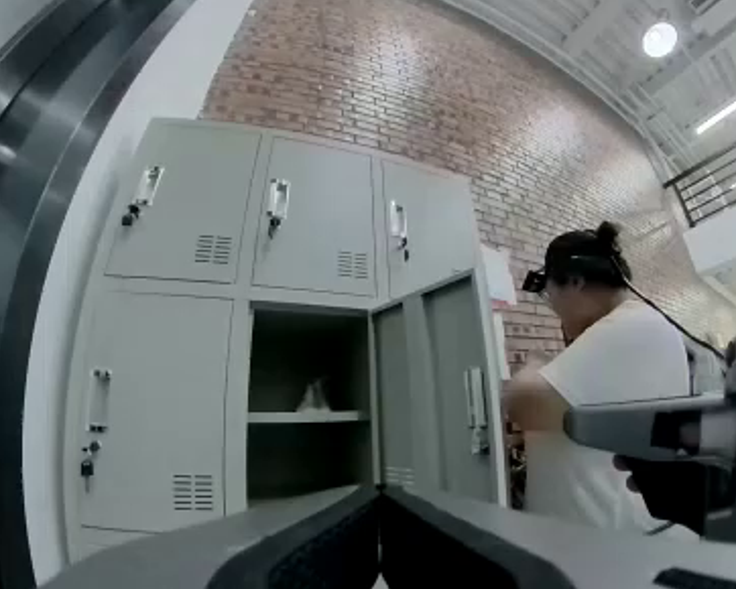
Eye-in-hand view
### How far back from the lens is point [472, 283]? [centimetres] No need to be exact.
47 cm.

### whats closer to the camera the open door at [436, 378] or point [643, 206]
The open door at [436, 378].

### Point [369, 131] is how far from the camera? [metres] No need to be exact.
1.48 m.

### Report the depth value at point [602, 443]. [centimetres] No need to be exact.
13 cm.

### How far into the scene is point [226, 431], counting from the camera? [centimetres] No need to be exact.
46 cm.

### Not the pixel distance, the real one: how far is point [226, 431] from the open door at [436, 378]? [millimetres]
365 mm.

